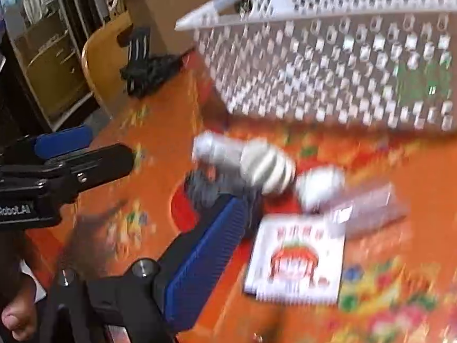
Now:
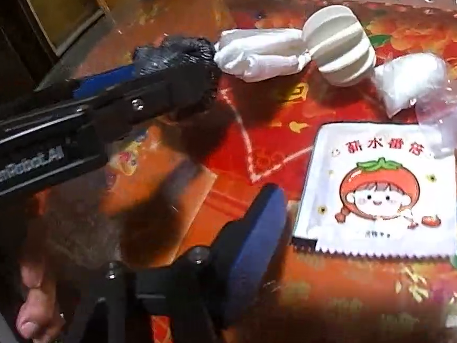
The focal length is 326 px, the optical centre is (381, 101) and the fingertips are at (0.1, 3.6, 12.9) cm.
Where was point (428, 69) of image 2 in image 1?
[326, 182]
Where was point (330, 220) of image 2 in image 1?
[264, 281]
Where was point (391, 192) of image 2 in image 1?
[301, 261]
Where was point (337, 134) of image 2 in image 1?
[272, 224]
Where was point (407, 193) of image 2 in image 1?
[310, 262]
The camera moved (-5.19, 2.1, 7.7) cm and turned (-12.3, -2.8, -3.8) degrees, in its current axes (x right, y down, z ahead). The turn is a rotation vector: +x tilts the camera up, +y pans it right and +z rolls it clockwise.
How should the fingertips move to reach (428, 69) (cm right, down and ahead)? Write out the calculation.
In image 1: (326, 182)
Lens distortion: small
Corrected for the turn = (326, 182) rotated by (12.3, 2.8, 3.8) degrees = (341, 107)
Disparity in x = 341 - 428 = -87 px
Pixels from centre = 341 - 381 = -40 px
Depth = (focal length · move right - pixels from centre · move ahead) / disparity = (326 · (-5.19) - (-40) · 7.7) / (-87) = (-1691.94 - (-308)) / (-87) = -1383.94 / (-87) = 15.9 cm
Right of the camera = (x - centre x) · depth / focal length = (428 - 381) · 15.9 / 326 = 2.3 cm
Down from the camera = (y - centre y) · depth / focal length = (69 - 101) · 15.9 / 326 = -1.6 cm
From the fingertips = (right, down, depth) - fingertips = (2.3, -1.6, 15.9) - (0.1, 3.6, 12.9) = (2.2, -5.2, 3.0) cm
Between the fingers? no
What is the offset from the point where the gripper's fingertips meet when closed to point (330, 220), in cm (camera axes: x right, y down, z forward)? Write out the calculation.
In image 1: (264, 281)
Lens distortion: too large to triangulate
Depth ≈ 12.5 cm
Right of the camera ≈ -2.1 cm
Down from the camera ≈ 4.8 cm
From the fingertips = (right, down, depth) - fingertips = (-2.1, 4.8, 12.5) - (0.1, 3.6, 12.9) = (-2.2, 1.2, -0.4) cm
Between the fingers? maybe
